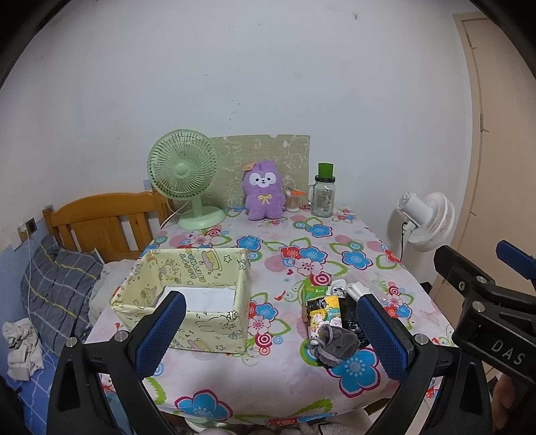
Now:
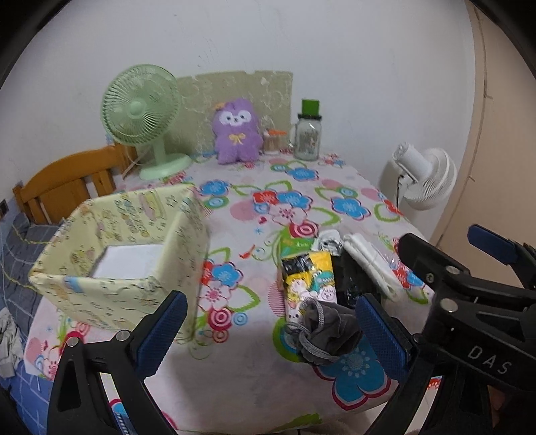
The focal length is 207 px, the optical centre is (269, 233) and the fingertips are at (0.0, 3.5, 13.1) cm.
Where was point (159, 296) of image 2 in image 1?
[237, 322]
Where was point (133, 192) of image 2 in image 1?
[196, 249]
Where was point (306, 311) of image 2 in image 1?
[322, 332]
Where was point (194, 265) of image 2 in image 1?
[247, 304]
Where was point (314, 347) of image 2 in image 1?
[327, 353]
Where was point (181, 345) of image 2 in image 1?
[236, 357]
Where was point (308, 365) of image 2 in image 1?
[323, 368]
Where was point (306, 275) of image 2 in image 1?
[322, 311]
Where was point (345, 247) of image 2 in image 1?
[348, 292]
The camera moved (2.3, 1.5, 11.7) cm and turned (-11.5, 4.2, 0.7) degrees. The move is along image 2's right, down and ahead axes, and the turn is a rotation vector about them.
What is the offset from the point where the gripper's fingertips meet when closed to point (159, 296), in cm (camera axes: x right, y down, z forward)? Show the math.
Same point in image 1: (237, 322)
Lens distortion: too large to triangulate
Depth by eye ≈ 12.7 cm
Right of the camera ≈ -7.9 cm
Down from the camera ≈ 4.5 cm
From the fingertips = (right, down, depth) - fingertips = (-7.9, 4.5, 12.7) - (0.0, 3.5, 13.1) = (-7.9, 1.0, -0.4) cm
Would the fingertips close on that exact spot? no
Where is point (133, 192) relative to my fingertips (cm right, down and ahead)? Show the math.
Same point in image 1: (196, 249)
Lens distortion: too large to triangulate
Depth by eye ≈ 22.5 cm
Right of the camera ≈ -18.0 cm
Down from the camera ≈ -5.4 cm
From the fingertips = (right, down, depth) - fingertips = (-18.0, -5.4, 22.5) - (0.0, 3.5, 13.1) = (-18.0, -8.9, 9.4) cm
Would the fingertips close on that exact spot? no
